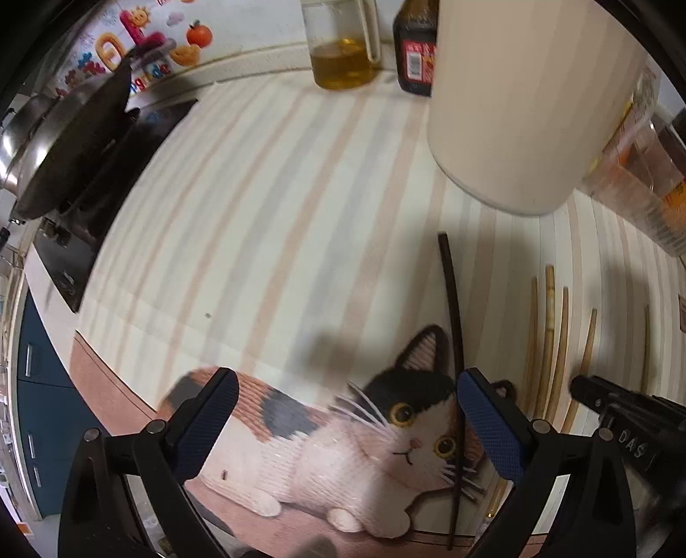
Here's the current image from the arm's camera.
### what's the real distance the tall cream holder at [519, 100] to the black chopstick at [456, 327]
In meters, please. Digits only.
0.148

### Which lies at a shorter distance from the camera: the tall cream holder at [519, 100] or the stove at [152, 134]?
tall cream holder

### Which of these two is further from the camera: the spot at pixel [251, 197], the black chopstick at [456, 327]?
spot at pixel [251, 197]

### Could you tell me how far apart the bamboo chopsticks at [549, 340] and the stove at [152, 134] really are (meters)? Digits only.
0.583

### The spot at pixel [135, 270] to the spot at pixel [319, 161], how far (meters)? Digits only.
0.224

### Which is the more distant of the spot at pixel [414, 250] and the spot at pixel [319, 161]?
spot at pixel [319, 161]

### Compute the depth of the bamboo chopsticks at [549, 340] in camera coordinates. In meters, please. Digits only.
0.146

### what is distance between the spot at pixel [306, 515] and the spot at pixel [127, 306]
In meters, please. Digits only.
0.257

